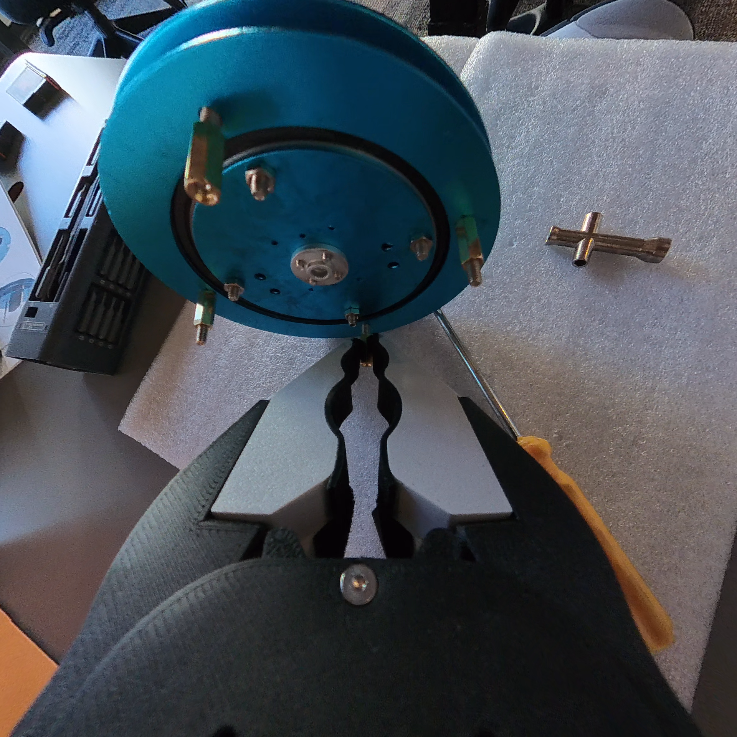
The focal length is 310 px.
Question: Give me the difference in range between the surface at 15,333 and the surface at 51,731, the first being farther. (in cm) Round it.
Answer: 14 cm

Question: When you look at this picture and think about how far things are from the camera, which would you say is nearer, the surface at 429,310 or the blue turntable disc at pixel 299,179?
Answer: The blue turntable disc at pixel 299,179

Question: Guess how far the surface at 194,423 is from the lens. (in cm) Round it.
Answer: 18 cm

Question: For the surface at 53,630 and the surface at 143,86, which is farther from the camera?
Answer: The surface at 53,630

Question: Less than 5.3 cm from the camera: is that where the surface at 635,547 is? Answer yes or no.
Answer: No

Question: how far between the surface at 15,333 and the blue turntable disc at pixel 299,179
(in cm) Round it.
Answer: 21 cm

